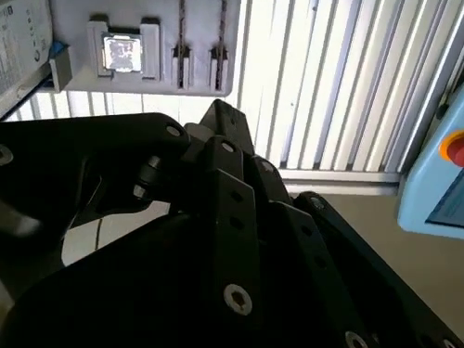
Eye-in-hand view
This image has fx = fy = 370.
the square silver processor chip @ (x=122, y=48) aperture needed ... 1.4 inches.
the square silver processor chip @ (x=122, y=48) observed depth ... 13.3 inches.
